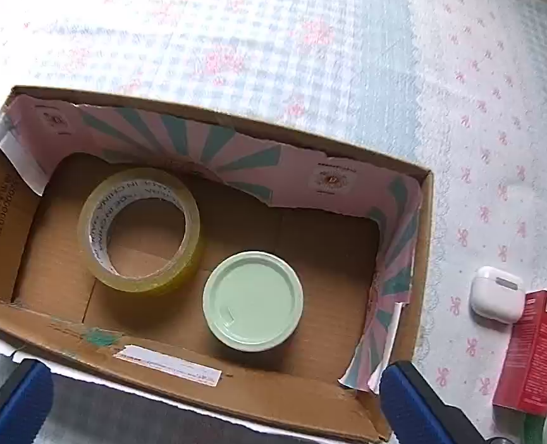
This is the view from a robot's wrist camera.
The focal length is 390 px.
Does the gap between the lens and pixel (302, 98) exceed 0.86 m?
Nope.
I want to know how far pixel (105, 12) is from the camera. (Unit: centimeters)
39.5
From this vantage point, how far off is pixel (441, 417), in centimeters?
8.4
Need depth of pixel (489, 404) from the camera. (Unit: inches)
11.1
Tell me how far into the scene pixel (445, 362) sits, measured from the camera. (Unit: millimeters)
292
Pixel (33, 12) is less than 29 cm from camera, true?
Nope.
